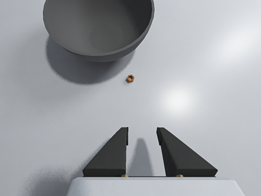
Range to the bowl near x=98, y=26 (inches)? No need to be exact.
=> 8 in
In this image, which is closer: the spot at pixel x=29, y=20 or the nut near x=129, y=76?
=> the nut near x=129, y=76
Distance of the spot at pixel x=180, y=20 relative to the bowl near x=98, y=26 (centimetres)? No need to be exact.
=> 14 cm
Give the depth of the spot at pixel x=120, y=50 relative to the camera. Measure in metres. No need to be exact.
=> 0.15 m
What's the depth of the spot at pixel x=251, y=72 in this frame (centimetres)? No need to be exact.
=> 20 cm
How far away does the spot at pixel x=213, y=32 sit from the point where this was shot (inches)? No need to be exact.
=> 9 in
